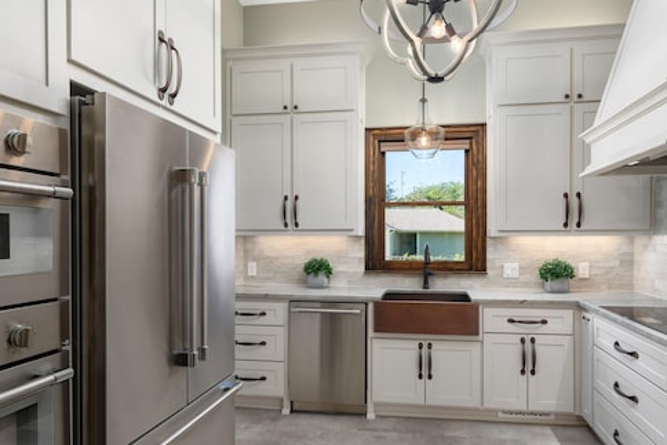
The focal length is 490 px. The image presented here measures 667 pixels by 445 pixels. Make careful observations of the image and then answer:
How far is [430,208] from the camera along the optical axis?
3.94 m

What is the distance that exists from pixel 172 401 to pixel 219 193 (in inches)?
32.2

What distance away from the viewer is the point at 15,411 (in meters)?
1.14

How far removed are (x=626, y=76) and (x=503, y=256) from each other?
5.28 feet

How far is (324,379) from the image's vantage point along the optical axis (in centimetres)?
338

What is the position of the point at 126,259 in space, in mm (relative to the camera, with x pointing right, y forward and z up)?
(-600, 1428, -109)

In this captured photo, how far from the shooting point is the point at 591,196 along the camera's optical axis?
3.37 meters

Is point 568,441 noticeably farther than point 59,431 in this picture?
Yes

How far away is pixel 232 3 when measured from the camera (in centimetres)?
400

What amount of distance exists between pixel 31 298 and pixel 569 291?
11.5ft

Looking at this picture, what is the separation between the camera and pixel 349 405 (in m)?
3.41

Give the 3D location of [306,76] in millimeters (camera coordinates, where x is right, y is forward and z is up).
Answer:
(-200, 3728, 1092)

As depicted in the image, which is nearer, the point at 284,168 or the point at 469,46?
the point at 469,46

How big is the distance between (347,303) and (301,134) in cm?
132

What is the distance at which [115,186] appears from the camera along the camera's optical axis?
1.39 m

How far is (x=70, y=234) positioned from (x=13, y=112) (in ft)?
1.08

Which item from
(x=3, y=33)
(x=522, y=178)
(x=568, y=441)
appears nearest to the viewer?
(x=3, y=33)

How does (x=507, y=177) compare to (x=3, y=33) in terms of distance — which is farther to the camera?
(x=507, y=177)

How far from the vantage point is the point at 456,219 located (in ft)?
12.8

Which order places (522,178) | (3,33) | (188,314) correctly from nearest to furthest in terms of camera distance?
(3,33) < (188,314) < (522,178)

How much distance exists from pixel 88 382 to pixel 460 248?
10.1 ft

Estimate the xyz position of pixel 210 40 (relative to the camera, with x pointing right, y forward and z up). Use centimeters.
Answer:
(-53, 216, 78)

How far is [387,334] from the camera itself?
3.32 metres
